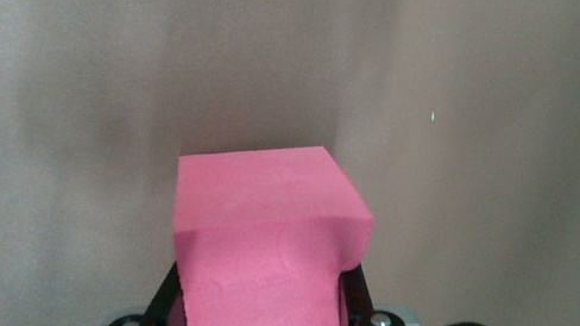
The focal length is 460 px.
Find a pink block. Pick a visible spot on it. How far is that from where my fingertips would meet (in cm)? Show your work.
Where the fingertips would meet: pixel (267, 277), depth ≈ 16.4 cm
Pink block: pixel (272, 221), depth ≈ 12.6 cm
Ahead = object depth - fingertip depth = 12.6 - 16.4 = -3.8 cm
Right of the fingertips ≈ 0.4 cm
Down from the fingertips ≈ -2.9 cm
Total distance = sqrt(ahead^2 + right^2 + down^2) = sqrt((-3.8)^2 + 0.4^2 + (-2.9)^2) = 4.8 cm
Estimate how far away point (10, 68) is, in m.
0.15
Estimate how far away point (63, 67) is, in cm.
15.5
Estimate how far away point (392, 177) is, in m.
0.23
